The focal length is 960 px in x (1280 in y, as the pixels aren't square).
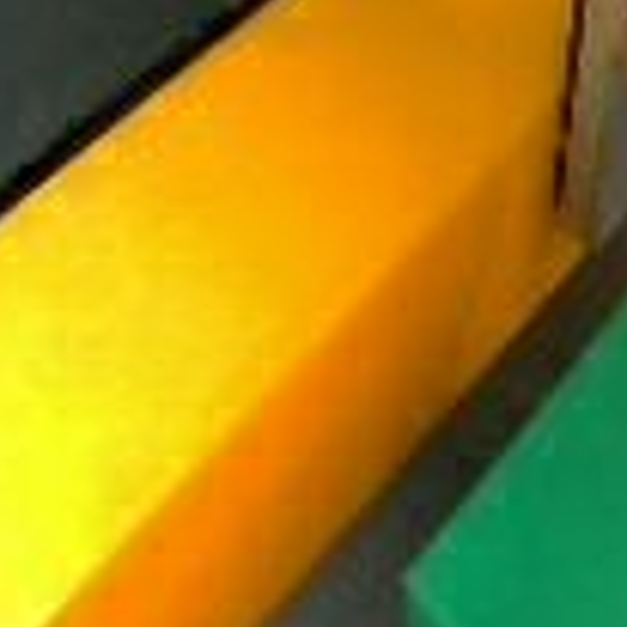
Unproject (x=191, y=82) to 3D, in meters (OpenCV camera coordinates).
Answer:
(-0.015, -0.022, 0.123)

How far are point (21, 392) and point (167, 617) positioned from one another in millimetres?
24

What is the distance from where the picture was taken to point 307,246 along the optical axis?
11.1 cm

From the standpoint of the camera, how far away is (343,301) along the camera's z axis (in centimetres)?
10.7

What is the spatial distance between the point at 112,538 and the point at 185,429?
0.011 m

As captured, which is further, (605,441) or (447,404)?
(447,404)

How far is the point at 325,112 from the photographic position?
12.0cm

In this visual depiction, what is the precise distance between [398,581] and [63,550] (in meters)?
0.051

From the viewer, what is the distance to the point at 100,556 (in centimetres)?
9.6

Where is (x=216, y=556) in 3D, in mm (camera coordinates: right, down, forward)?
(-11, 21, 111)

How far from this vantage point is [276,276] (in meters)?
0.109

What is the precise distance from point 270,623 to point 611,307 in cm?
6.4

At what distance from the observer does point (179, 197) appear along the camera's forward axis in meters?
0.115

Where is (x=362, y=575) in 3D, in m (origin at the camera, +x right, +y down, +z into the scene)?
(0.007, 0.027, 0.133)

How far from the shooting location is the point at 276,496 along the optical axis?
114mm

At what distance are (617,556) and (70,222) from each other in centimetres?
6.8

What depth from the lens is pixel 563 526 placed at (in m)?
0.099

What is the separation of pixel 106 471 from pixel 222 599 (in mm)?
24

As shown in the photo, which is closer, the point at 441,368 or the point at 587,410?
the point at 587,410

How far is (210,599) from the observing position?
0.115 m
